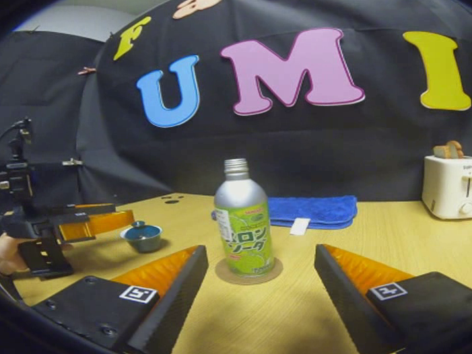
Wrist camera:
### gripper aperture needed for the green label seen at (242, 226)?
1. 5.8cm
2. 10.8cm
1.

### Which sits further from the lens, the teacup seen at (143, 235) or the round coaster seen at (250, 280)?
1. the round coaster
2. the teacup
2.

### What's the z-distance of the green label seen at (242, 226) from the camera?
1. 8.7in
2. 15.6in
1.

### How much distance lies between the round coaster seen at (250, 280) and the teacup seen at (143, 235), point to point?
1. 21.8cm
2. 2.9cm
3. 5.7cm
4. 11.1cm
1.

